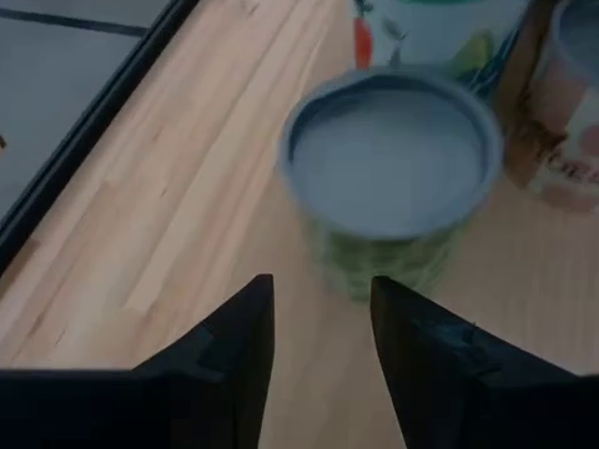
The distance between the camera and the spot at (40, 75) comes out to 195.9 cm.
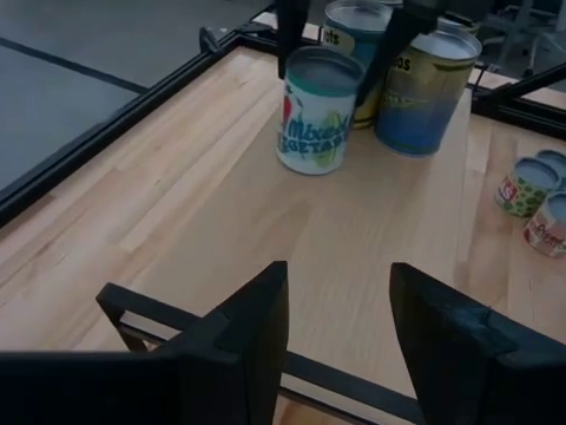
The distance between the camera and the spot at (557, 228) comes out to 44.2 cm.
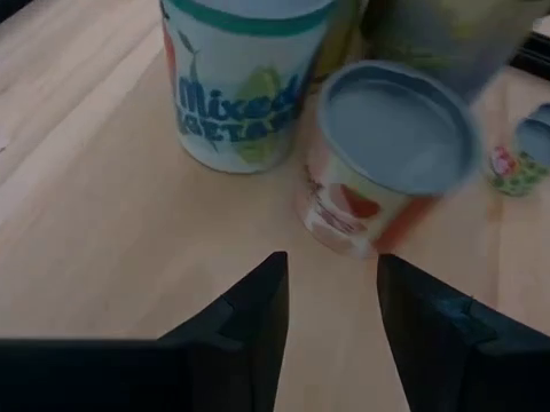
The distance between the camera and the spot at (224, 288) comes out to 15.5 cm.
